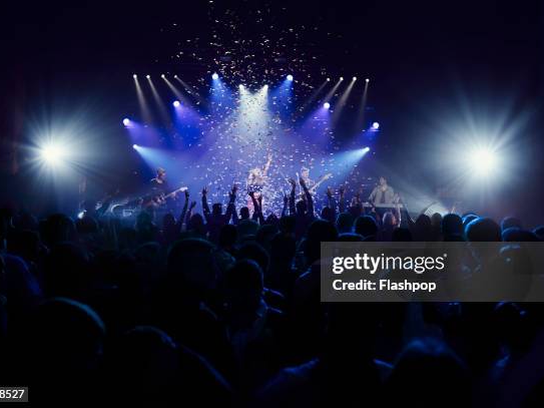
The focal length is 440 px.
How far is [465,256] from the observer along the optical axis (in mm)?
3472

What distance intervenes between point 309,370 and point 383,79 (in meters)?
16.9

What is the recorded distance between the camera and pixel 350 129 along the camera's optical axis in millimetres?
18770

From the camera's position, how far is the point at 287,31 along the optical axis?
15127mm

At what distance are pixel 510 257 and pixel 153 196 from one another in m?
11.8

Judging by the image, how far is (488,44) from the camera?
15.1m

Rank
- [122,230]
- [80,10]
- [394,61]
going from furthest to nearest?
1. [394,61]
2. [80,10]
3. [122,230]

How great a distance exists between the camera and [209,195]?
1828 cm

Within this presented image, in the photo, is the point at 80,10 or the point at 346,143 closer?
the point at 80,10

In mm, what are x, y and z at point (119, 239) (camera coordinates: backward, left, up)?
(-4893, 1698, -391)

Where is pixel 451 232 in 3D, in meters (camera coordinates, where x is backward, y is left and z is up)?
(-4.59, -1.85, -0.29)

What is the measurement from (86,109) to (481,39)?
46.9 ft

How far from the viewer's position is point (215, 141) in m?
18.9

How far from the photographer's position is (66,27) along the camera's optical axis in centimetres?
1427

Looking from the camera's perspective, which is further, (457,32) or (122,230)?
(457,32)

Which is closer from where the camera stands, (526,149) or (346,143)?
(526,149)

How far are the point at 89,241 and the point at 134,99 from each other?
1389 cm

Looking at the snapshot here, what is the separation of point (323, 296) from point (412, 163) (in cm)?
1650

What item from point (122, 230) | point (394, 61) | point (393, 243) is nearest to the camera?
point (393, 243)

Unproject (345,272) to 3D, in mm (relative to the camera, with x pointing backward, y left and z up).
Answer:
(-3018, -498, -465)

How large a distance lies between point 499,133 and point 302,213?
11844 mm

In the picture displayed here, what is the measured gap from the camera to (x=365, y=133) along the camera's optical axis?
61.7 ft

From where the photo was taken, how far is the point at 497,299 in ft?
8.65
